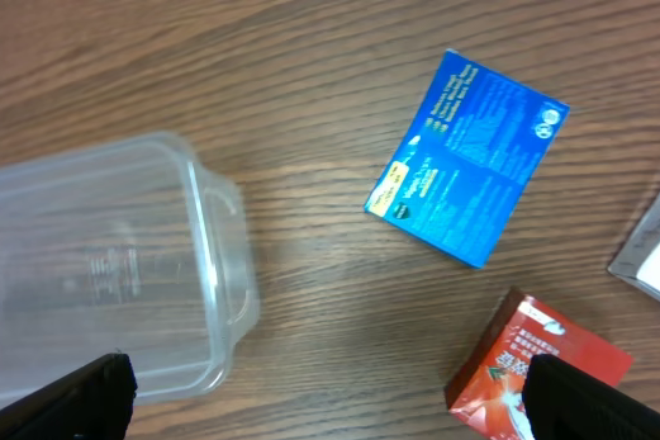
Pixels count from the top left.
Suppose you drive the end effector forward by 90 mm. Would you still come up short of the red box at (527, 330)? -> Yes
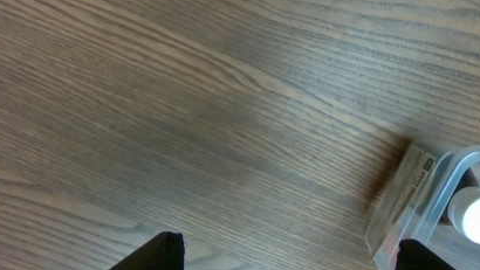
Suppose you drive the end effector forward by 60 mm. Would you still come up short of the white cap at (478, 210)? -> Yes
